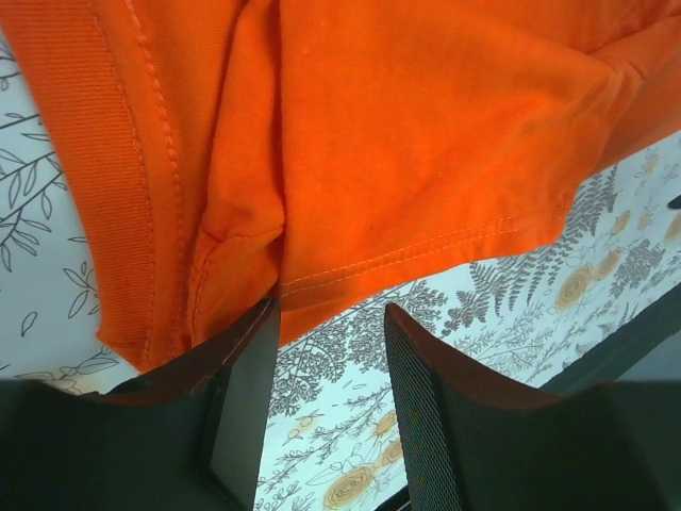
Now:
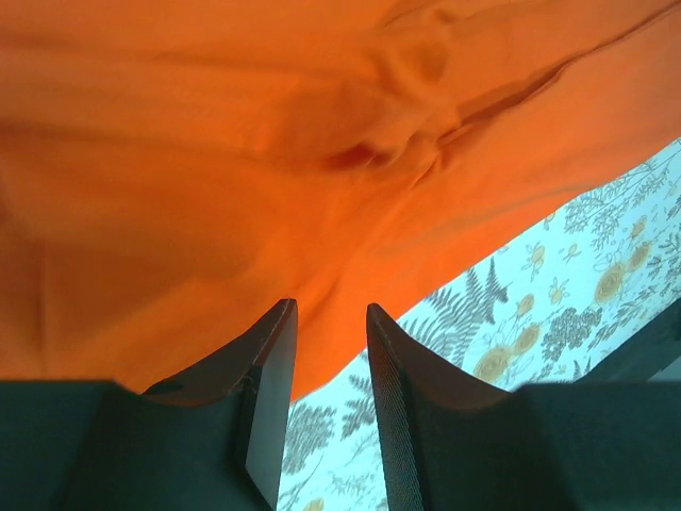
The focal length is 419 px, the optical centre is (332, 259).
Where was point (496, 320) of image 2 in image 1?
[596, 233]
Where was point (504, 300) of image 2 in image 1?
[610, 210]
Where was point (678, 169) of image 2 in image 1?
out of view
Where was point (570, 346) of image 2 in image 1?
[631, 285]
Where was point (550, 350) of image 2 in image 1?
[617, 285]
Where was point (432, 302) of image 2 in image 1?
hidden
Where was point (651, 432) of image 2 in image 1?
on the gripper
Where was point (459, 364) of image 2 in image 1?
[553, 279]
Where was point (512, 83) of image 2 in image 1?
out of view
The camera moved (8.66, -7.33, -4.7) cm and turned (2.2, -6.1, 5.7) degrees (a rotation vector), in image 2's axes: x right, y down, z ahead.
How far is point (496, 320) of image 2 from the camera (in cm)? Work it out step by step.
In image 1: (596, 233)
Lens distortion: small
Corrected for the turn = (596, 233) rotated by (-2.2, 6.1, -5.7) degrees = (659, 217)
Shift in x = 659 - 496 = 163 px
Pixels from centre = 659 - 332 = 327 px
Depth = (focal length * move right - pixels from centre * move ahead) / shift = (419 * 8.66 - 327 * (-4.7)) / 163 = (3628.54 - (-1536.9)) / 163 = 5165.44 / 163 = 31.7 cm
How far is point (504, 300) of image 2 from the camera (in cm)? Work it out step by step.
In image 1: (610, 210)
Lens distortion: small
Corrected for the turn = (610, 210) rotated by (-2.2, 6.1, -5.7) degrees = (671, 191)
Shift in x = 671 - 504 = 167 px
Pixels from centre = 671 - 332 = 339 px
Depth = (focal length * move right - pixels from centre * move ahead) / shift = (419 * 8.66 - 339 * (-4.7)) / 167 = (3628.54 - (-1593.3)) / 167 = 5221.84 / 167 = 31.3 cm
